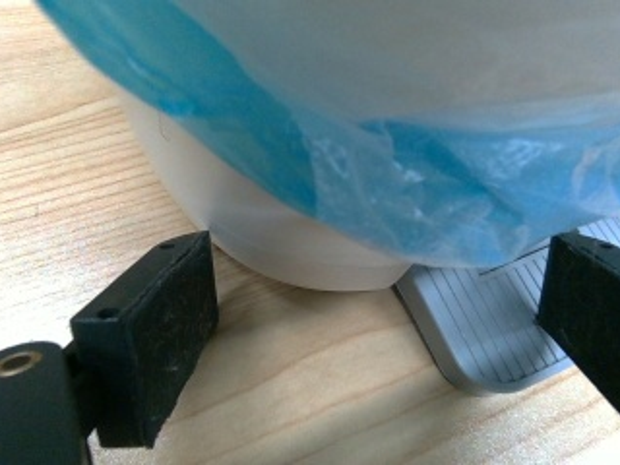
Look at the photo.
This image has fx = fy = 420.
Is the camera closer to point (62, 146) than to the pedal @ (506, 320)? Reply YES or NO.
NO
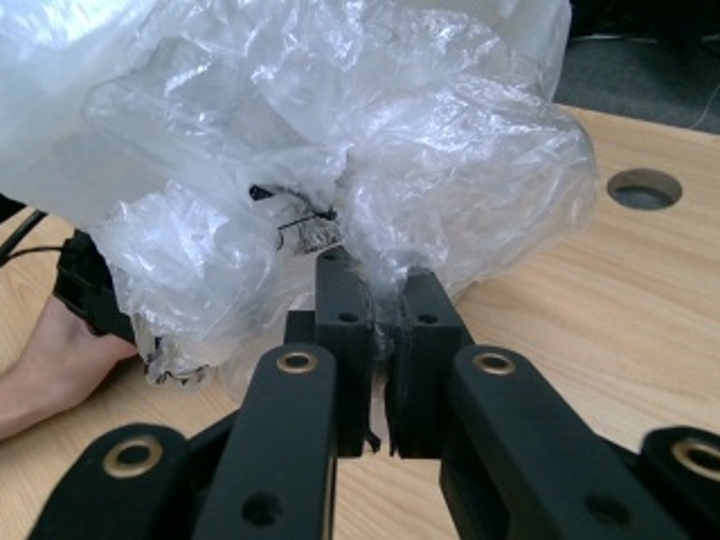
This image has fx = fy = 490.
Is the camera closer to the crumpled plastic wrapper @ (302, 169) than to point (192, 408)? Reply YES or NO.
YES
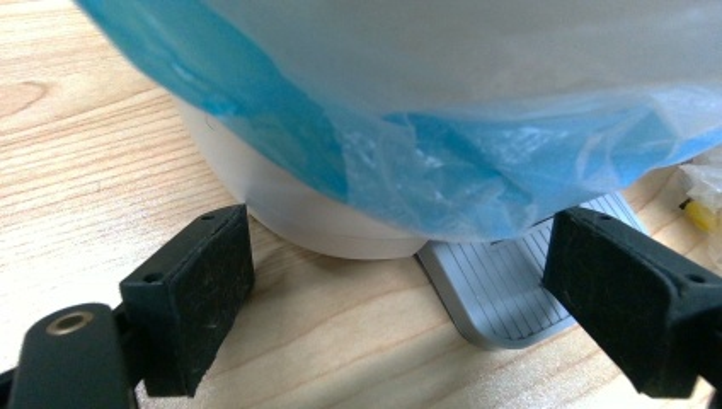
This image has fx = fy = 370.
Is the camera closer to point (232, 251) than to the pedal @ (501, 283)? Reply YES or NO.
YES
